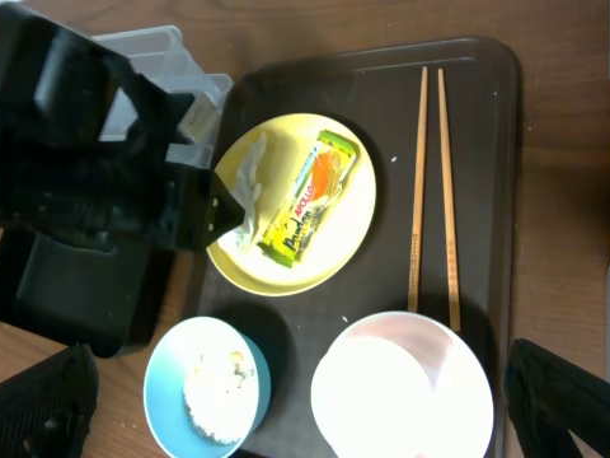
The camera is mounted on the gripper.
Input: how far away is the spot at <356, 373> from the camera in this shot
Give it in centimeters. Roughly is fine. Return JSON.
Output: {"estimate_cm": 27}
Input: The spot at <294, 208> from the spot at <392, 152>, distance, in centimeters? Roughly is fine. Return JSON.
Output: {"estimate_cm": 11}
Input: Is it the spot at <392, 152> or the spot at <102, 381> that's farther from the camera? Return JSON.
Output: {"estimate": "spot at <102, 381>"}
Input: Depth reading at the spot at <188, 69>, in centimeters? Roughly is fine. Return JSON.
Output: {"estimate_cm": 44}
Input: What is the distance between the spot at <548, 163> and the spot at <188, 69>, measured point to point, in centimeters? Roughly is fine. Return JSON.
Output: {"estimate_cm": 36}
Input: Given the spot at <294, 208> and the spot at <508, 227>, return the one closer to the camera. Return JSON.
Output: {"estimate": "spot at <508, 227>"}
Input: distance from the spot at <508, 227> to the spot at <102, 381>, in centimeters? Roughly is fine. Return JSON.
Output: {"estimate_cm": 44}
